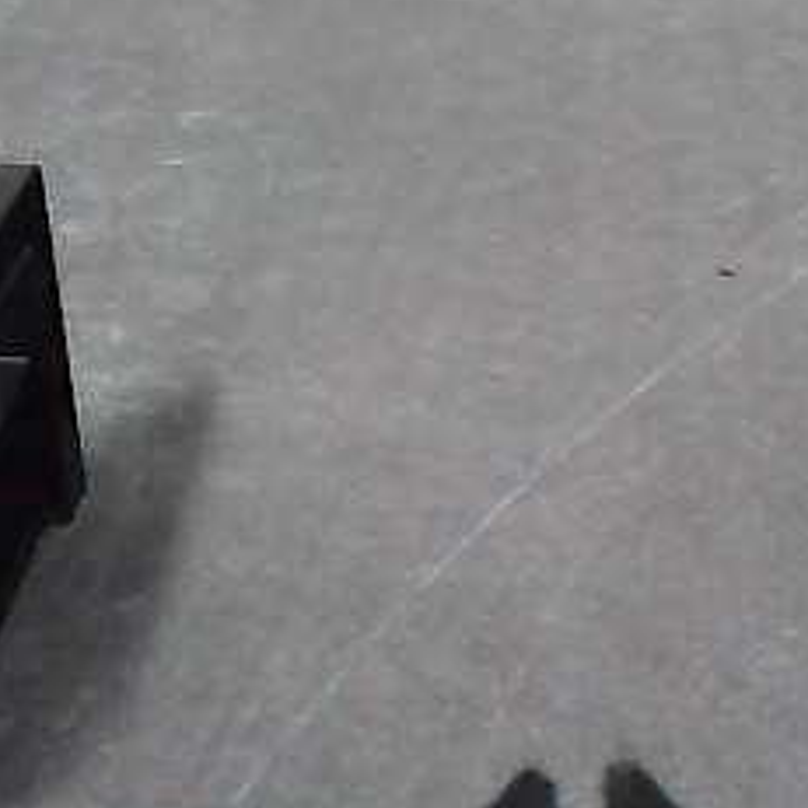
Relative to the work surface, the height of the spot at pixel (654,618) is 0cm.
